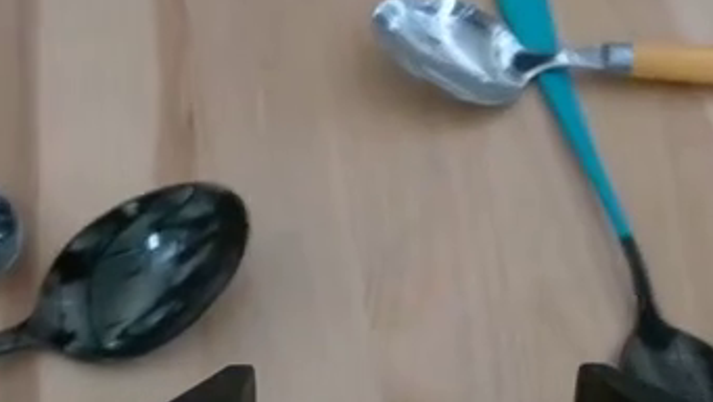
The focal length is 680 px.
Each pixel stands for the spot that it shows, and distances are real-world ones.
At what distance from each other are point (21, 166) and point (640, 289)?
0.196 meters

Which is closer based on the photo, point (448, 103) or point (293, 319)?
point (293, 319)

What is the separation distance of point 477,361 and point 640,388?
0.109 meters

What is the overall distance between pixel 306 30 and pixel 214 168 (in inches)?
2.49

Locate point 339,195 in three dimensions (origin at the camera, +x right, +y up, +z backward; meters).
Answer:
(-0.005, 0.001, -0.217)

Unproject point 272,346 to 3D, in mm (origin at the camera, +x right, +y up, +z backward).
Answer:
(-24, -42, -192)

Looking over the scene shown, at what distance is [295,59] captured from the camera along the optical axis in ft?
0.779

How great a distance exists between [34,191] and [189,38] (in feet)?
0.240

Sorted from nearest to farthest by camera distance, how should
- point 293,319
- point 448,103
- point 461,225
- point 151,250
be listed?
point 151,250 < point 293,319 < point 461,225 < point 448,103

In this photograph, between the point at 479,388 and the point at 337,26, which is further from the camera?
the point at 337,26

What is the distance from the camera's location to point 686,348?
198mm

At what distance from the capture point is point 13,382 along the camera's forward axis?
177 mm

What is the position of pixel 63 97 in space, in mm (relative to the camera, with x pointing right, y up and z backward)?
(-93, 33, -217)

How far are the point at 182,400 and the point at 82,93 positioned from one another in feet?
0.522

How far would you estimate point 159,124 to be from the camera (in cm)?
21.8

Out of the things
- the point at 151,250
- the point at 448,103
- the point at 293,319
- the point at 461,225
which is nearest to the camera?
the point at 151,250

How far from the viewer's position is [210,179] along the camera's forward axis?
0.212 meters

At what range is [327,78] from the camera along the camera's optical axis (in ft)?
0.774

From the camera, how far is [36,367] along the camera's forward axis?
0.589ft

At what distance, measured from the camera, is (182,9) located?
0.786ft

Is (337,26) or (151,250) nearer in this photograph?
(151,250)

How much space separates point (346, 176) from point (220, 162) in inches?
1.58

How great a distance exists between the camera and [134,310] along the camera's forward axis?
0.174 metres
